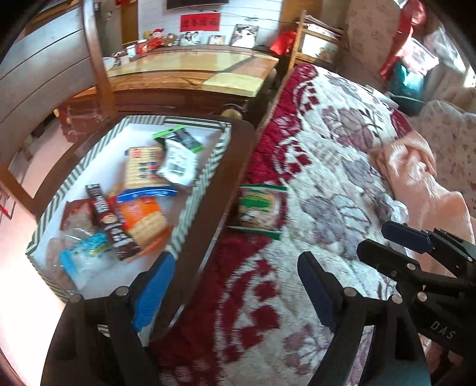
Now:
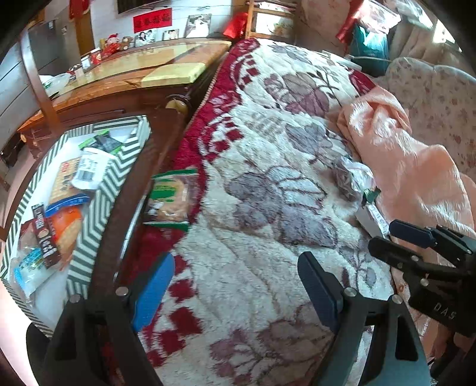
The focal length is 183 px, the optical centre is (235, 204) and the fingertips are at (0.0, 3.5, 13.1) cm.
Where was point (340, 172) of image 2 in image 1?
[383, 206]
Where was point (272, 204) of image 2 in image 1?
[338, 226]
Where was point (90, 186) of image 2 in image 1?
[181, 181]
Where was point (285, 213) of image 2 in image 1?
[347, 234]
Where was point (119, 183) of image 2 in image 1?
[205, 185]
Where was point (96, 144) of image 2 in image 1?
[175, 138]
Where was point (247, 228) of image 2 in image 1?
[321, 242]
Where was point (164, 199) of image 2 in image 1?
[258, 208]
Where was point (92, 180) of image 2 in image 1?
[183, 175]
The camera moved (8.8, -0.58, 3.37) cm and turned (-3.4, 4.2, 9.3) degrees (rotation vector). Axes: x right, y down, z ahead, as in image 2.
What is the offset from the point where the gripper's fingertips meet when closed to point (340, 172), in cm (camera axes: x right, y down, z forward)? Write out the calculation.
Match in image 1: (383, 206)
Lens distortion: too large to triangulate
Estimated depth ≈ 22.3 cm
Right of the camera ≈ 14.7 cm
Down from the camera ≈ -4.5 cm
From the fingertips = (right, down, depth) - fingertips = (14.7, -4.5, 22.3) - (0.0, 3.5, 13.1) = (14.7, -8.0, 9.2) cm
If I closed now, would that point be between the fingertips? no
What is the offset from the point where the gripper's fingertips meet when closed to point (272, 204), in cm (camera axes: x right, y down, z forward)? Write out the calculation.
Match in image 1: (338, 226)
Lens distortion: too large to triangulate
Estimated depth ≈ 20.6 cm
Right of the camera = (x - centre x) × depth / focal length = (272 - 235) × 20.6 / 183 = 4.2 cm
Down from the camera = (y - centre y) × depth / focal length = (204 - 204) × 20.6 / 183 = 0.0 cm
From the fingertips = (right, down, depth) - fingertips = (4.2, 0.0, 20.6) - (0.0, 3.5, 13.1) = (4.2, -3.5, 7.5) cm
If I closed now, would that point be between the fingertips? no
